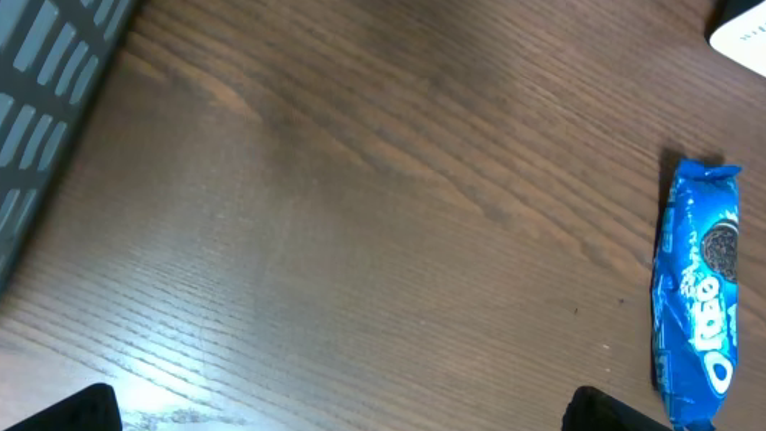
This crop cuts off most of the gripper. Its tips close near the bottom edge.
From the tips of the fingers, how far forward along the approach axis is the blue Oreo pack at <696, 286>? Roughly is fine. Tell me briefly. 21 cm more.
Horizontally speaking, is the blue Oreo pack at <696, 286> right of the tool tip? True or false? true
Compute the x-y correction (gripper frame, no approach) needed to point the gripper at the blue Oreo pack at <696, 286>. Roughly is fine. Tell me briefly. It's 26 cm to the right and 10 cm down.
